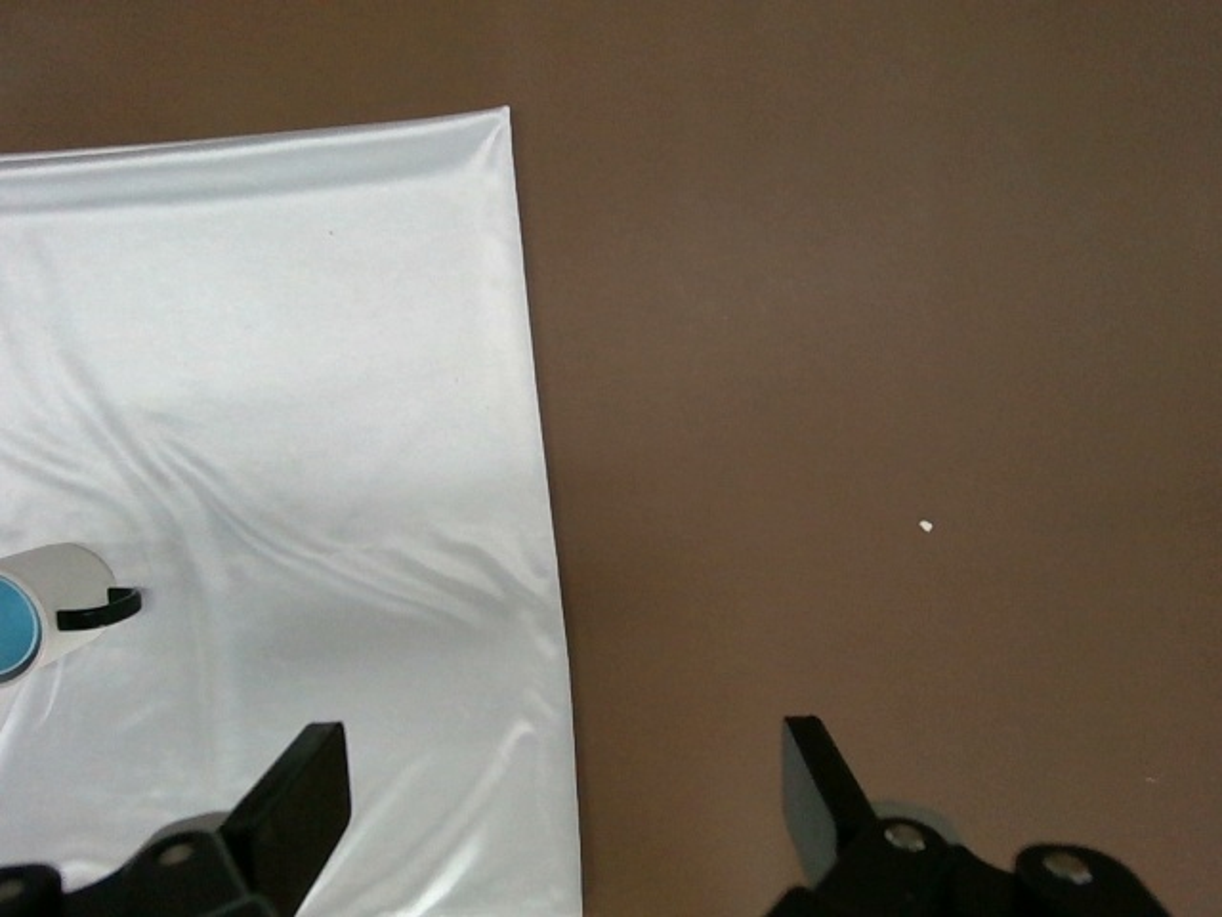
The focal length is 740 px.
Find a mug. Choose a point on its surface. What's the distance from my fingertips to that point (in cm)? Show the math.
Where the fingertips would meet: pixel (566, 730), depth ≈ 16.4 cm
Mug: pixel (60, 572), depth ≈ 55.6 cm
Forward = object depth - fingertip depth = 55.6 - 16.4 = 39.2 cm
Right of the fingertips ≈ -41.1 cm
Down from the fingertips ≈ 2.4 cm
Distance = sqrt(forward^2 + right^2 + down^2) = sqrt(39.2^2 + (-41.1)^2 + 2.4^2) = 56.8 cm
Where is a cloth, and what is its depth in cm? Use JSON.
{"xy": [289, 383], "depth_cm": 59.0}
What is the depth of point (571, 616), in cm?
61.0
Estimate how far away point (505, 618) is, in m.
0.61
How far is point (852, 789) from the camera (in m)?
0.12
